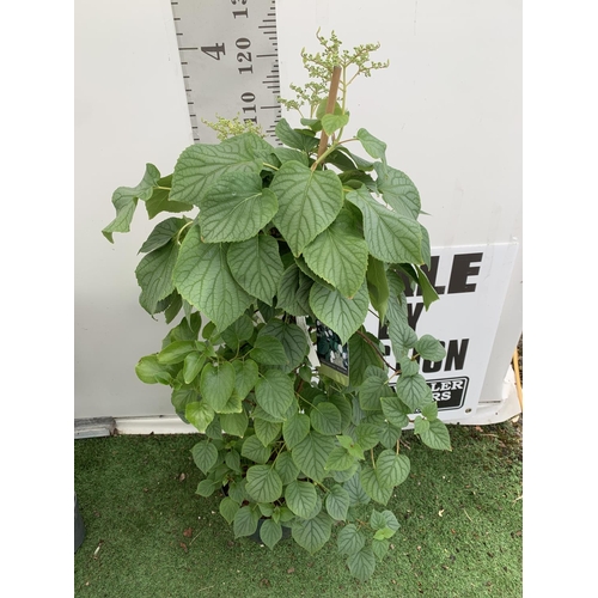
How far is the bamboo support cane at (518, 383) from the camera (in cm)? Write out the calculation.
Endpoints: (514, 350), (520, 412)
Physical size ≈ 22.1 cm
Apparent size = √((520 − 514)² + (412 − 350)²) = 62 px
Focal length ≈ 460 px
Distance from the camera = focal length × physical size ÷ apparent size = 460 × 22.1 ÷ 62 = 164.0 cm
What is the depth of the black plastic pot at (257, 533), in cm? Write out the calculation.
Endpoints: (257, 524), (291, 536)
Physical size ≈ 9.9 cm
Apparent size = √((291 − 257)² + (536 − 524)²) = 36 px
Distance from the camera = focal length × physical size ÷ apparent size = 460 × 9.9 ÷ 36 = 126.5 cm
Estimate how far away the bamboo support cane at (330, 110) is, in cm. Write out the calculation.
Endpoints: (337, 65), (320, 157)
Physical size ≈ 13.3 cm
Apparent size = √((337 − 320)² + (157 − 65)²) = 94 px
Distance from the camera = focal length × physical size ÷ apparent size = 460 × 13.3 ÷ 94 = 65.1 cm
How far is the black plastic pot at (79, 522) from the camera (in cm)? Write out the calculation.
Endpoints: (76, 493), (76, 552)
Physical size ≈ 16.5 cm
Apparent size = 552 − 493 = 59 px
Distance from the camera = focal length × physical size ÷ apparent size = 460 × 16.5 ÷ 59 = 128.6 cm
